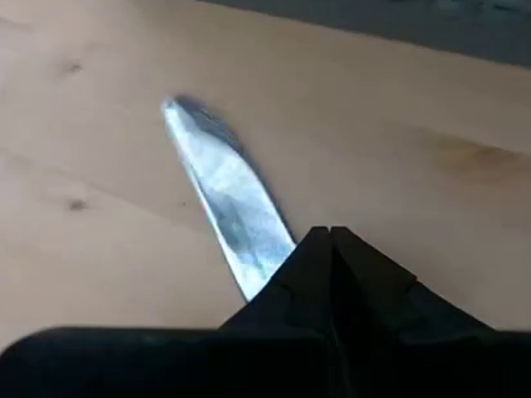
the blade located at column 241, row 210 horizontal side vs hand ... Left.
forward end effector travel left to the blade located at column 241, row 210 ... 0.5 in.
